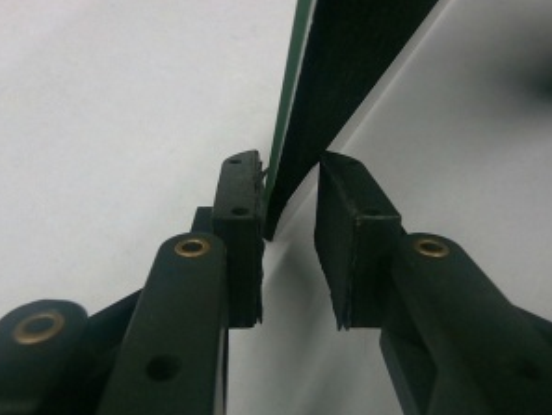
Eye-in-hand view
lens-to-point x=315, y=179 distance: 12.4 cm
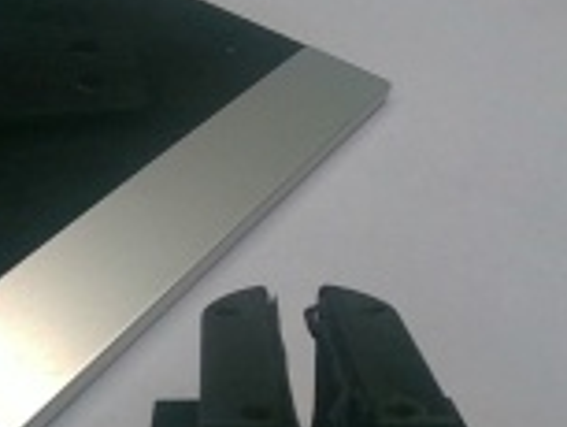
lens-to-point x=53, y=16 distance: 24.9 cm
